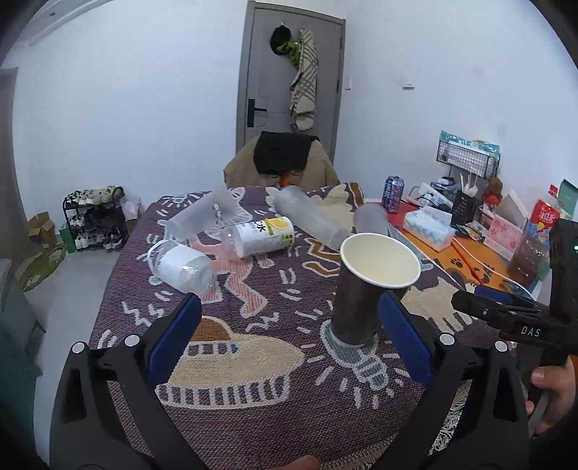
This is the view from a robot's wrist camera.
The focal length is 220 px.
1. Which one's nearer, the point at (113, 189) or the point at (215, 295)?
The point at (215, 295)
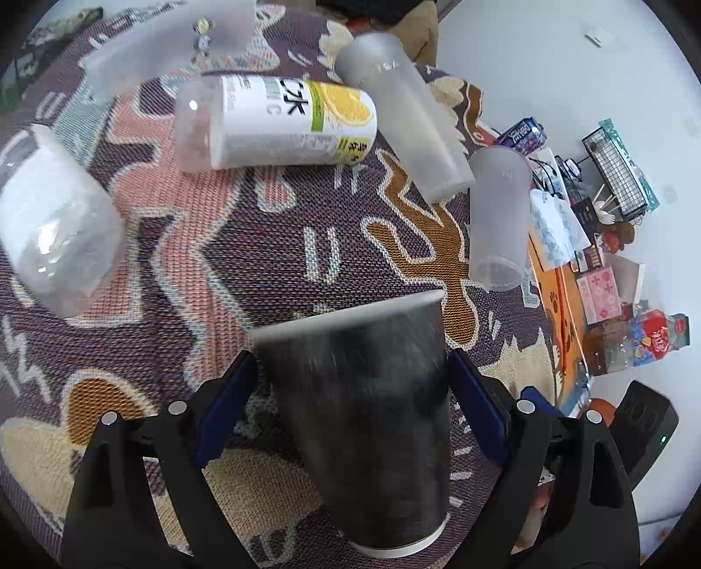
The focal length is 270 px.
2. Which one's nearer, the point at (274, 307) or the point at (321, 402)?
The point at (321, 402)
